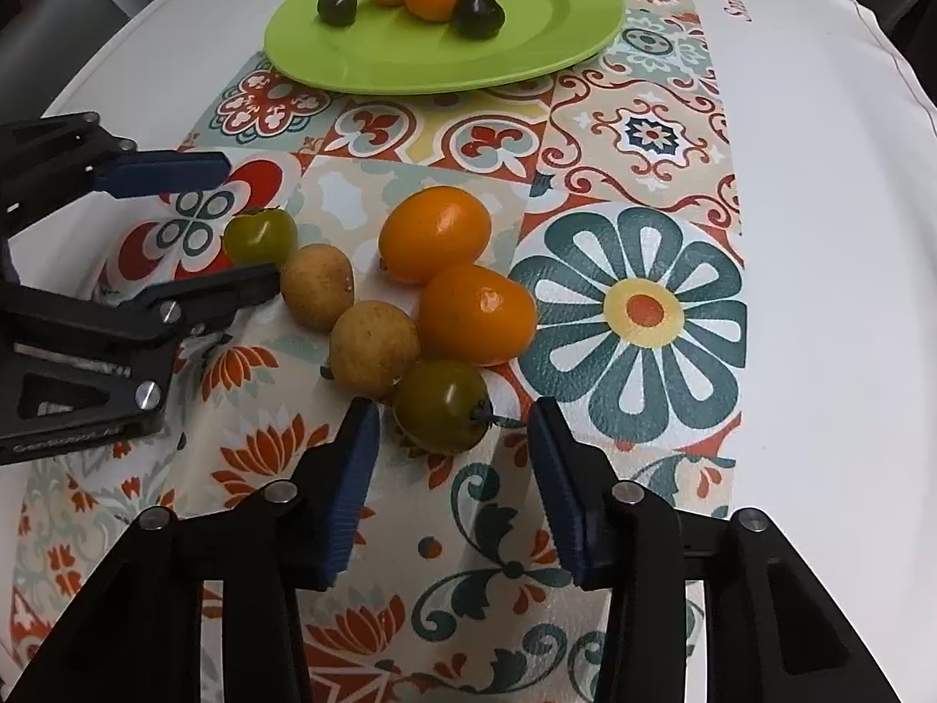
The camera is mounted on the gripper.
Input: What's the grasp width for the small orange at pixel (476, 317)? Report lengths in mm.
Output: About 34 millimetres.
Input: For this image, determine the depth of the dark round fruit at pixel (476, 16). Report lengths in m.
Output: About 0.200 metres.
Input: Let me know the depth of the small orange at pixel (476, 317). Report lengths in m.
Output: About 0.122 metres.
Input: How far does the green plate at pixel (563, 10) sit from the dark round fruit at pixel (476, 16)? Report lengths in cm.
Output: About 6.1 centimetres.
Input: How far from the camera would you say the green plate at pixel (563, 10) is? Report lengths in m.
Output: About 0.219 metres.
